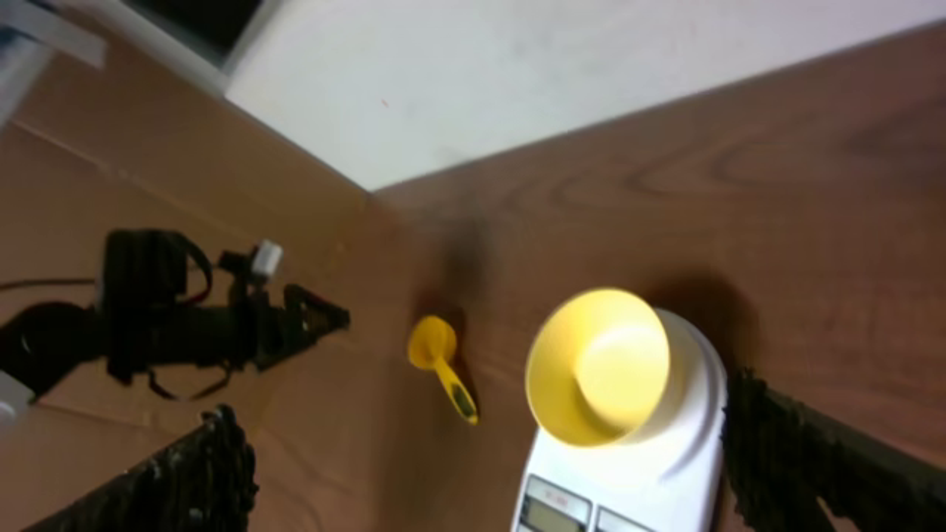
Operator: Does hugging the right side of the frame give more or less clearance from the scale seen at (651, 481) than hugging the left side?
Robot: less
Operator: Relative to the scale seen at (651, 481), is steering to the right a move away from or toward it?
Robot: toward
